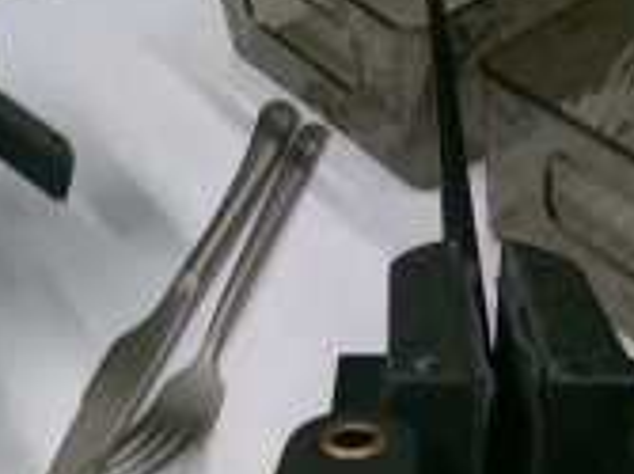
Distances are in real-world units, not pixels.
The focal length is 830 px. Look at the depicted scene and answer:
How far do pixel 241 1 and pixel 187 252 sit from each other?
122 millimetres

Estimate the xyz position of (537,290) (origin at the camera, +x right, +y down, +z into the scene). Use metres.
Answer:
(0.024, 0.006, 0.087)

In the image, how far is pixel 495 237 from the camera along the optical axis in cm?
30.3

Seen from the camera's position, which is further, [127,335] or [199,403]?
[127,335]

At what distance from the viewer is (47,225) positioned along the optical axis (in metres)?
0.355

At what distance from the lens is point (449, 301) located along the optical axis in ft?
0.283

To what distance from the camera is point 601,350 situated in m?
0.074

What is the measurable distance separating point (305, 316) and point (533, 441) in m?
0.226

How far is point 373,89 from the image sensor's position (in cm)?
31.5

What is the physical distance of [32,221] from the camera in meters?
0.358

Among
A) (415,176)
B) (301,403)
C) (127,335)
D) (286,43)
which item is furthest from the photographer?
(286,43)

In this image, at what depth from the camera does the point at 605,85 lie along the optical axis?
309 millimetres

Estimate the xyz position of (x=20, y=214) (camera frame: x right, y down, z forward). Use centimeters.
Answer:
(-12.5, -1.0, 36.3)

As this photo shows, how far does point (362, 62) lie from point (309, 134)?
0.060 m

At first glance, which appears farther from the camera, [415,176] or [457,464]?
[415,176]

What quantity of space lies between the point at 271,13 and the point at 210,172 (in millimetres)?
73

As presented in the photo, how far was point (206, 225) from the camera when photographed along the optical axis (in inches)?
13.33

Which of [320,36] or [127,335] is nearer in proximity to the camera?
[127,335]

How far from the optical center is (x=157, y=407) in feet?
0.913

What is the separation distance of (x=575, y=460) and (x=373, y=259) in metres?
0.240

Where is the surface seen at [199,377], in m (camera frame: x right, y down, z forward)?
(-0.039, 0.048, 0.285)

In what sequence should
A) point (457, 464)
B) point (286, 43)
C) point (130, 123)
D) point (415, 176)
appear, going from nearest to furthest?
point (457, 464) < point (415, 176) < point (286, 43) < point (130, 123)

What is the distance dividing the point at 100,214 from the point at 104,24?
0.498 ft
